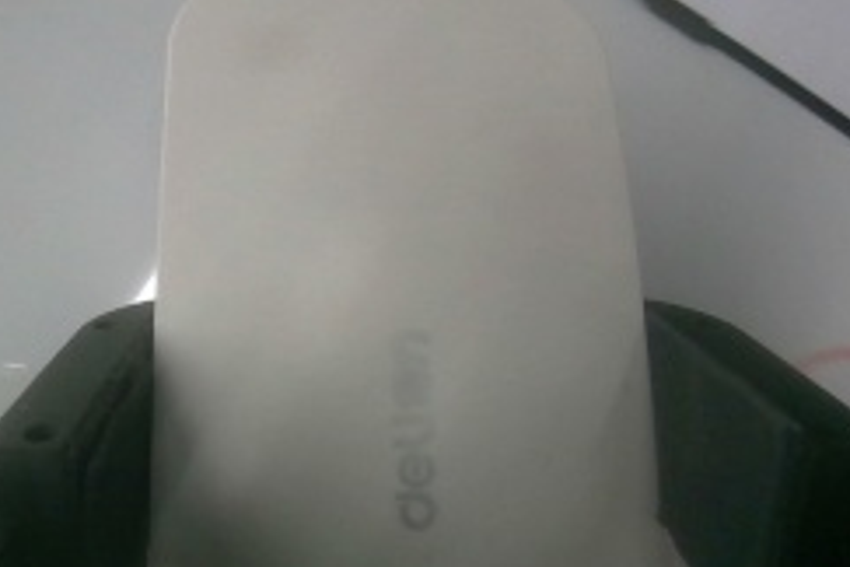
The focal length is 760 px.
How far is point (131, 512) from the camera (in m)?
0.082
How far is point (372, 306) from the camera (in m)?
0.093
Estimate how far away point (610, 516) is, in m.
0.088
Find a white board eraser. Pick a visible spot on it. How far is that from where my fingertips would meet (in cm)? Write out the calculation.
Where the fingertips would meet: pixel (390, 355), depth: about 11.4 cm
White board eraser: pixel (404, 540), depth: about 8.6 cm
Forward = object depth - fingertip depth = 8.6 - 11.4 = -2.8 cm
Right of the fingertips: about -0.1 cm
Down from the fingertips: about 1.9 cm
Distance = sqrt(forward^2 + right^2 + down^2) = sqrt((-2.8)^2 + (-0.1)^2 + 1.9^2) = 3.4 cm
